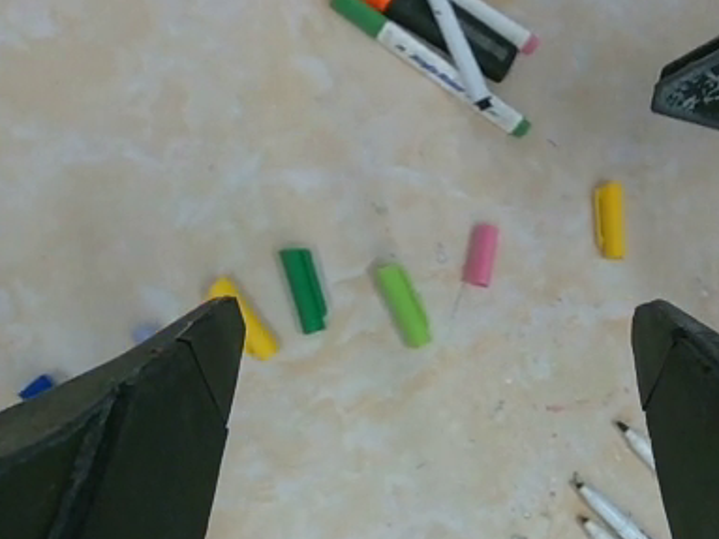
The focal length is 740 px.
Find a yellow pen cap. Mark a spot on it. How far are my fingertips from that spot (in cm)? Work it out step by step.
Where the fingertips would meet: pixel (440, 321), depth: about 14.9 cm
Yellow pen cap: pixel (607, 196), depth: about 39.8 cm
Forward = object depth - fingertip depth = 39.8 - 14.9 = 24.9 cm
Right of the fingertips: about 9.2 cm
Down from the fingertips: about -3.6 cm
Distance = sqrt(forward^2 + right^2 + down^2) = sqrt(24.9^2 + 9.2^2 + (-3.6)^2) = 26.8 cm
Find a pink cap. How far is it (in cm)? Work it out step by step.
Position in the image: (483, 245)
Opposite edges: (476, 283), (487, 224)
Span in the image = sqrt((487 - 476)^2 + (283 - 224)^2) = 60 px
True span: about 3.1 cm
Distance = focal length * true span / span in the image = 740 * 3.1 / 60 = 38.2 cm
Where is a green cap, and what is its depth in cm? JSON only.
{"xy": [344, 0], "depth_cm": 37.4}
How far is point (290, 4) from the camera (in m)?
0.38
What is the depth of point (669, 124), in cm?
43.0
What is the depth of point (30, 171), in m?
0.32
